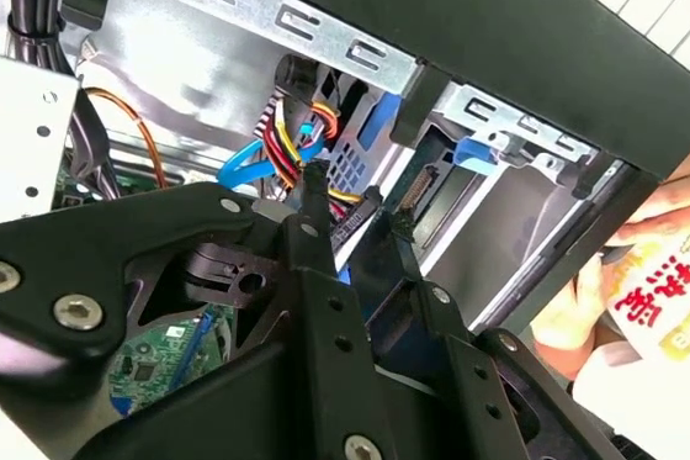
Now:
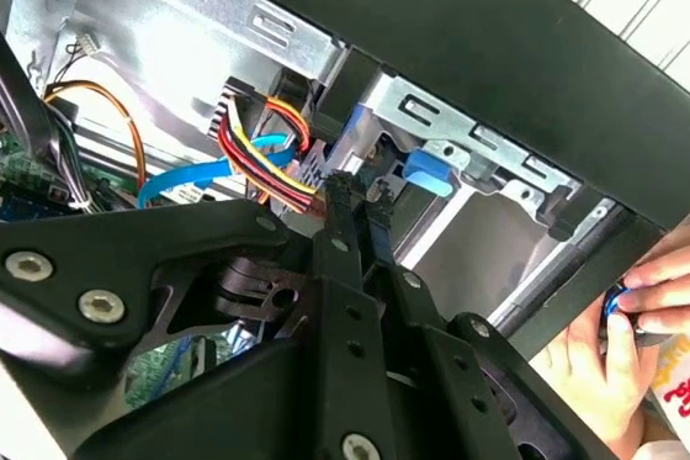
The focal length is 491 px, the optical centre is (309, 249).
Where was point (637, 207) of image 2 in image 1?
[642, 165]
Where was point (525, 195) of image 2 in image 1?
[549, 164]
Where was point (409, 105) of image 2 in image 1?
[473, 106]
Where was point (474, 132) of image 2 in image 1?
[522, 121]
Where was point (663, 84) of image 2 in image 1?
[669, 66]
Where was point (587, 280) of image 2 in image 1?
[600, 229]
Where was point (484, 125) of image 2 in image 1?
[530, 115]
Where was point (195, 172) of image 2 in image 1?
[246, 174]
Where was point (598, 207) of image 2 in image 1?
[610, 168]
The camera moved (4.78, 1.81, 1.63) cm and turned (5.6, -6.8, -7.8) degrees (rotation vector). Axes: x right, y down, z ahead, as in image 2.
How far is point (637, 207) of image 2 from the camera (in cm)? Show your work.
Same point in image 1: (642, 165)
Lens distortion: small
Without the rotation = (642, 165) rotated by (-5.6, 6.8, 7.8) degrees = (738, 262)
Shift in x = 738 − 637 = 101 px
Pixels from centre = 738 − 309 = 429 px
Depth = (focal length × move right − pixels from centre × move ahead) ÷ shift = (491 × 4.78 − 429 × 1.63) ÷ 101 = (2346.98 − 699.27) ÷ 101 = 1647.71 ÷ 101 = 16.3 cm
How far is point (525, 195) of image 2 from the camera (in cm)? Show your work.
Same point in image 1: (549, 164)
Lens distortion: small
Without the rotation = (549, 164) rotated by (-5.6, 6.8, 7.8) degrees = (630, 248)
Shift in x = 630 − 525 = 105 px
Pixels from centre = 630 − 309 = 321 px
Depth = (focal length × move right − pixels from centre × move ahead) ÷ shift = (491 × 4.78 − 321 × 1.63) ÷ 105 = (2346.98 − 523.23) ÷ 105 = 1823.75 ÷ 105 = 17.4 cm
